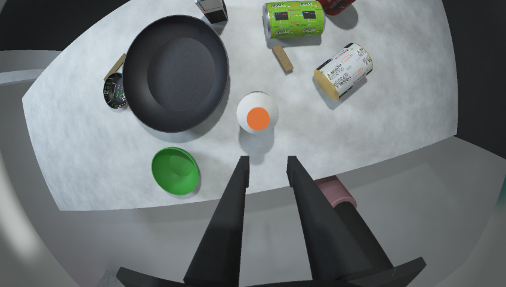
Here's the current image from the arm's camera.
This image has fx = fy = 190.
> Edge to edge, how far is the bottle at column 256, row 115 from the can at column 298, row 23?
11cm
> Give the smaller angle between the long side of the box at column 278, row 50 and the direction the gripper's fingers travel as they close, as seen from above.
61°
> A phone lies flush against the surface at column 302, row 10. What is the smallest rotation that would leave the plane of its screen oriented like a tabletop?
7°
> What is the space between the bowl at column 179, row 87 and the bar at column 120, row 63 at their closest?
5cm
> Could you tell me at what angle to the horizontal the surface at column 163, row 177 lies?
63°
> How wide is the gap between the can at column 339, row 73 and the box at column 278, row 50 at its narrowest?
4cm
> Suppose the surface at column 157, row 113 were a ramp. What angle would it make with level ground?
44°
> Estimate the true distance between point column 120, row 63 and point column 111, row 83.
6cm
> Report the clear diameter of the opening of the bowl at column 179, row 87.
23cm
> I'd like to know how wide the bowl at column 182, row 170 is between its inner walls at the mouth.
11cm
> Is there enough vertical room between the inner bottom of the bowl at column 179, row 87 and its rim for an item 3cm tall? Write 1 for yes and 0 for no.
1
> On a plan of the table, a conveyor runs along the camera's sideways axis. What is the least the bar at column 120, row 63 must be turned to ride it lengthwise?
36°
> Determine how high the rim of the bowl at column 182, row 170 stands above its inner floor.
5cm
